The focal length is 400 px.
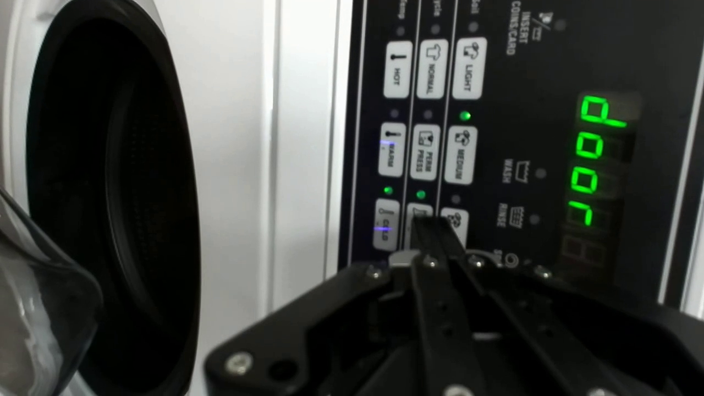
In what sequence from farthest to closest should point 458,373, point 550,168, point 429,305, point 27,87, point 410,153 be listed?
1. point 27,87
2. point 410,153
3. point 550,168
4. point 429,305
5. point 458,373

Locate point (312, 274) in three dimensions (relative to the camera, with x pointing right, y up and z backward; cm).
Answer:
(-2.5, -4.2, -22.6)

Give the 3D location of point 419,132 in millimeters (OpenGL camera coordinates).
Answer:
(29, 31, -187)

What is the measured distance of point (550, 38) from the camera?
0.157 meters

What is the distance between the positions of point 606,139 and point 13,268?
42.6cm

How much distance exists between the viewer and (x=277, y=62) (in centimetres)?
22.8

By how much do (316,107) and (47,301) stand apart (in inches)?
12.77

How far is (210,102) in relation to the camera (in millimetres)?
261

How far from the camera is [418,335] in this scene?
8.8 cm

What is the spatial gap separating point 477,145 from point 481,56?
3.7cm

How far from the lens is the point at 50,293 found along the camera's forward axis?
1.202 feet

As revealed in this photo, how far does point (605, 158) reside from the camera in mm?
151

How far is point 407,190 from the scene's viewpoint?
19.2 centimetres

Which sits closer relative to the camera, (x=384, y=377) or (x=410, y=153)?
(x=384, y=377)

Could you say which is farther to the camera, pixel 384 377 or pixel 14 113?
pixel 14 113

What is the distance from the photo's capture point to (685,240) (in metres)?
0.141

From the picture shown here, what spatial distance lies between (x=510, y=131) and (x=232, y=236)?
0.588ft

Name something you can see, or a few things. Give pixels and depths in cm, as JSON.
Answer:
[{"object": "display", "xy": [589, 146], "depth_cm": 15.3}, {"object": "dark control strip", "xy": [511, 99], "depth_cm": 16.6}]
